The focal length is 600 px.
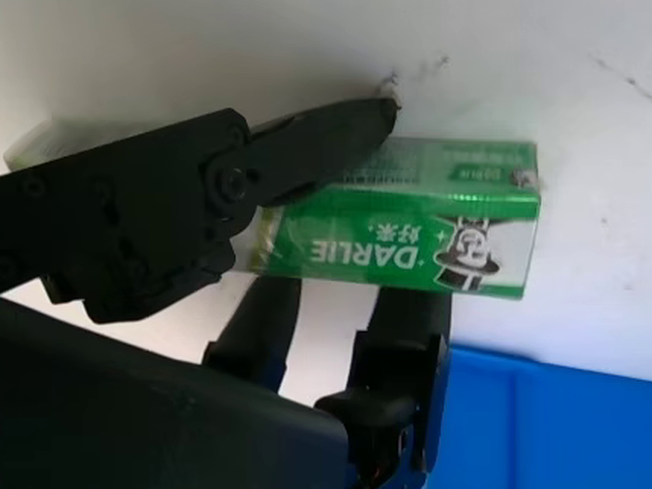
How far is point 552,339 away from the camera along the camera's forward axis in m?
0.238

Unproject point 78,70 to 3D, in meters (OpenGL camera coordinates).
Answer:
(-0.071, 0.050, -0.170)

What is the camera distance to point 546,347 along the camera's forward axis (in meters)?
0.243

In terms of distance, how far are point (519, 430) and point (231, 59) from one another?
0.168 m

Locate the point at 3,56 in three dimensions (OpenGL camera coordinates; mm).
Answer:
(-93, 54, -170)

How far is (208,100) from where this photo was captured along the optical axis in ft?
0.562

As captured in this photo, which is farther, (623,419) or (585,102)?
(623,419)

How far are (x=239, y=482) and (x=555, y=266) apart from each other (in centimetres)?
15.9

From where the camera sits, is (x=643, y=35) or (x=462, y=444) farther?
(x=462, y=444)

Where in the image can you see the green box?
[415, 234]

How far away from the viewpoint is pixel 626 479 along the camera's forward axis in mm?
216

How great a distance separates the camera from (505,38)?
0.144 metres

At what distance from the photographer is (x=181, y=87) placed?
169mm

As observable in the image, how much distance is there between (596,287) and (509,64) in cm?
9.8

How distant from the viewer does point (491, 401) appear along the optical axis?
0.234 metres

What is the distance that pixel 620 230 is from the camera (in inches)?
7.36

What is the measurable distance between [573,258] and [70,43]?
0.550 ft
